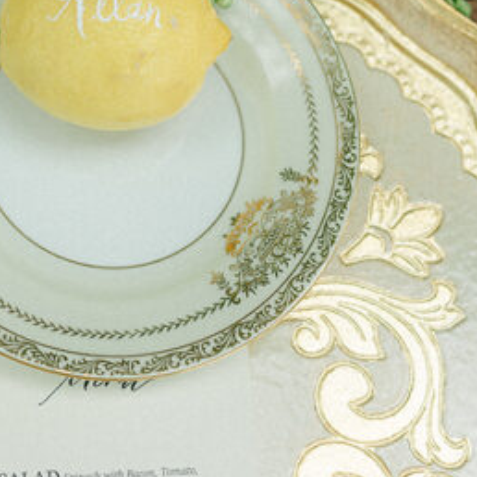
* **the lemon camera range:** 516 millimetres.
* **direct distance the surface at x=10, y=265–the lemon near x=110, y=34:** 80 millimetres.
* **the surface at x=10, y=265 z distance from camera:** 526 millimetres.
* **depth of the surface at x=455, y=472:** 523 millimetres.
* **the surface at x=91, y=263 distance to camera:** 528 millimetres.
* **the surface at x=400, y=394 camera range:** 532 millimetres.
